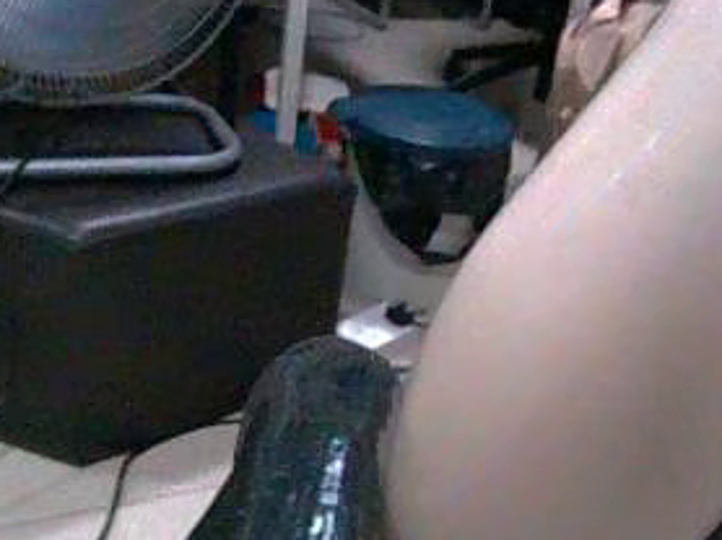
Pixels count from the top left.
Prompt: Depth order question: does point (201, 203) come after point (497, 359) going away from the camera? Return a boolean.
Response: true

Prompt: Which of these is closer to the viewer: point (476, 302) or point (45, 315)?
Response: Between point (476, 302) and point (45, 315), the one more in the foreground is point (476, 302).

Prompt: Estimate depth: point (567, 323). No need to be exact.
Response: The picture puts point (567, 323) at a depth of 0.06 metres.

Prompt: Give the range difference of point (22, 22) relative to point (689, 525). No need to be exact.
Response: Point (22, 22) is farther from the camera than point (689, 525) by 0.97 metres.

